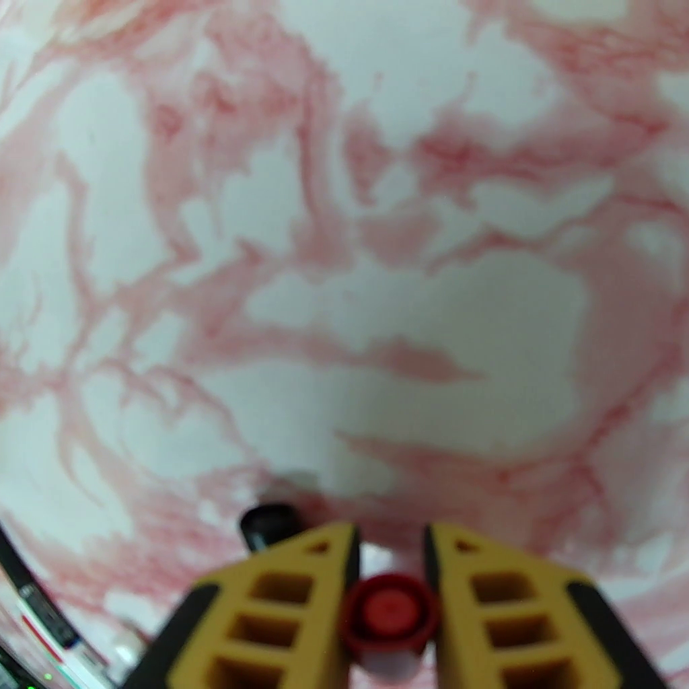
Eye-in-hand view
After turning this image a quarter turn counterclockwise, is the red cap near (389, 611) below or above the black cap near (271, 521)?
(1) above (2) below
(1)

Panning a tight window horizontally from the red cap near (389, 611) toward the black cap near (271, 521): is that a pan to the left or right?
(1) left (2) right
(1)

